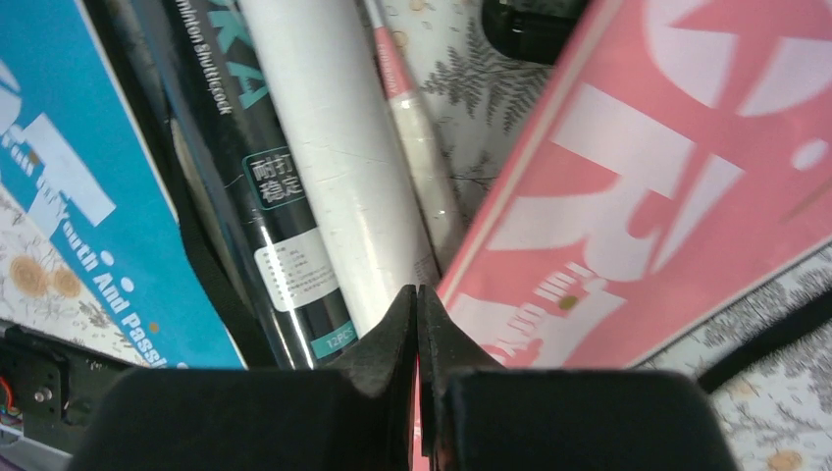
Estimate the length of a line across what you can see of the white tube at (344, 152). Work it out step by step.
Physical size ≈ 6.3 cm
Edges: (298, 168), (397, 135)
Size in the image = √((397 − 298)² + (168 − 135)²) = 104 px
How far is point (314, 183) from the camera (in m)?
0.25
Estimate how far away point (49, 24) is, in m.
0.28
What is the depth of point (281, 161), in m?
0.27
